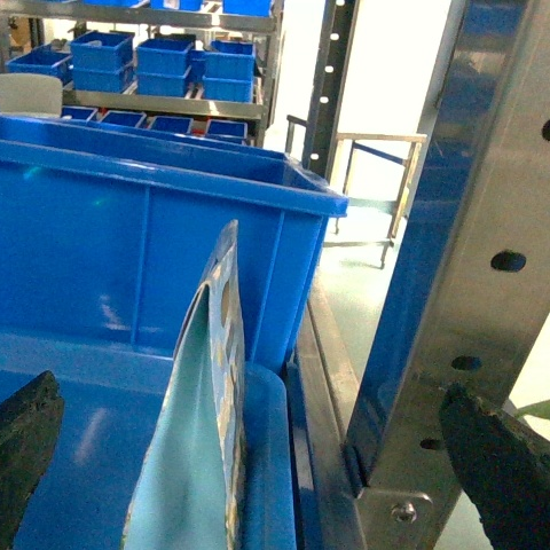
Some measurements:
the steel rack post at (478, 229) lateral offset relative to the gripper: right: 9.1 cm
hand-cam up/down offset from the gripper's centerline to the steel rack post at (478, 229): up: 0.2 cm
